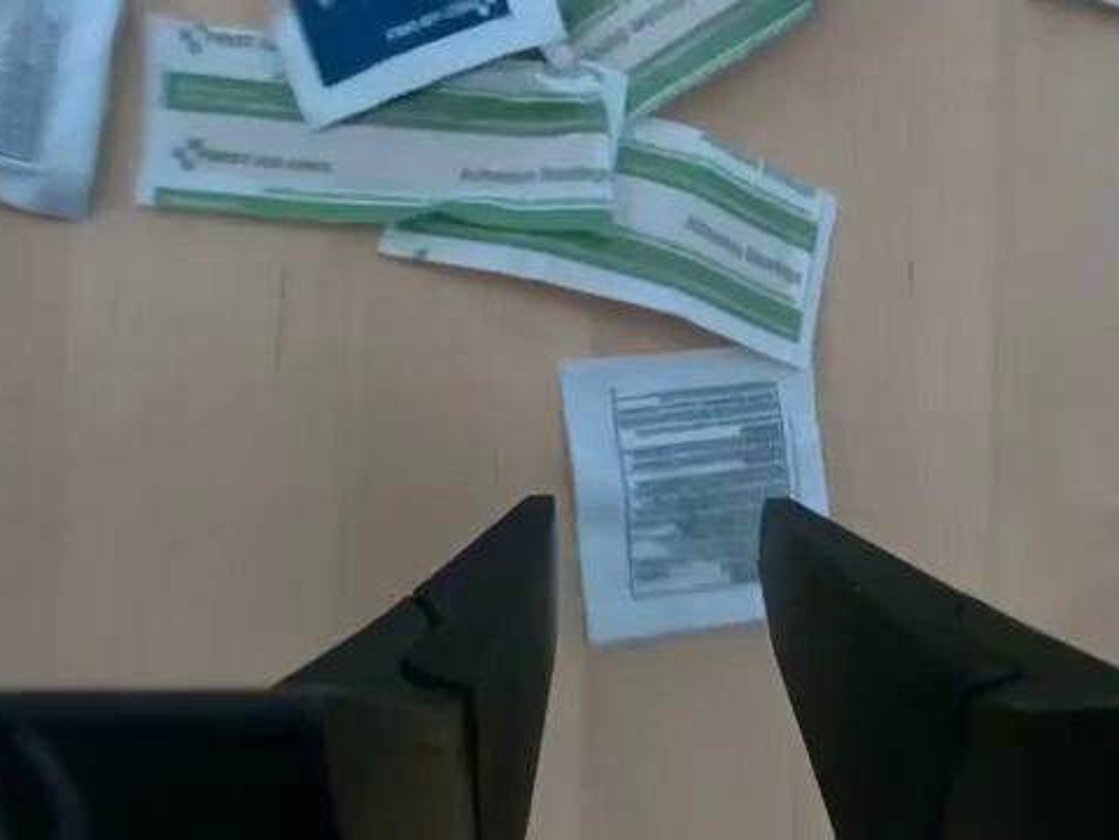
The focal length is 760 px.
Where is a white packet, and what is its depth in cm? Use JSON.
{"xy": [712, 253], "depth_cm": 14.9}
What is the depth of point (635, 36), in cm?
14.5
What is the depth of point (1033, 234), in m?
0.17
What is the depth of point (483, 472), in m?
0.14
